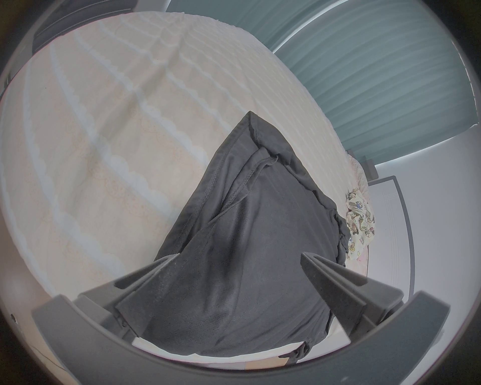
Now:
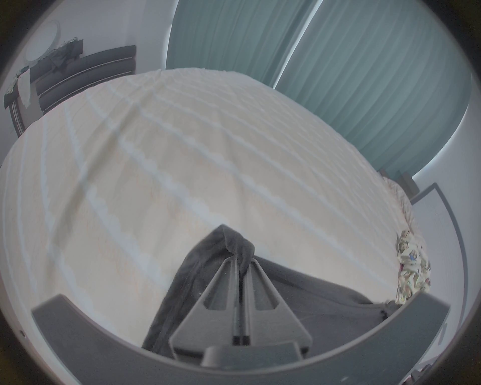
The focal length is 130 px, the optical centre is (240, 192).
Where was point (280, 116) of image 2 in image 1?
[276, 76]
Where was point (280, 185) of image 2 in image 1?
[274, 111]
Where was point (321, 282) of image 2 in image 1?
[295, 157]
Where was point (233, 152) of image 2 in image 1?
[249, 86]
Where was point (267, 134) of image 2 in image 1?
[268, 84]
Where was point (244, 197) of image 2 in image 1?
[256, 108]
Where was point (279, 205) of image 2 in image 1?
[273, 120]
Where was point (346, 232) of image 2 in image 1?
[309, 154]
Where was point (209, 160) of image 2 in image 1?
[238, 85]
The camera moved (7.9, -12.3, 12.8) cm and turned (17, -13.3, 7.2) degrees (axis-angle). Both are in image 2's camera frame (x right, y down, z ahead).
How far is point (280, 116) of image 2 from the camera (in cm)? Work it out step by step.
In image 1: (276, 76)
Lens distortion: too large to triangulate
Depth by eye ≈ 41.2 cm
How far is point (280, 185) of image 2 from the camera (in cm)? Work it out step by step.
In image 1: (274, 111)
Lens distortion: too large to triangulate
Depth by eye ≈ 20.6 cm
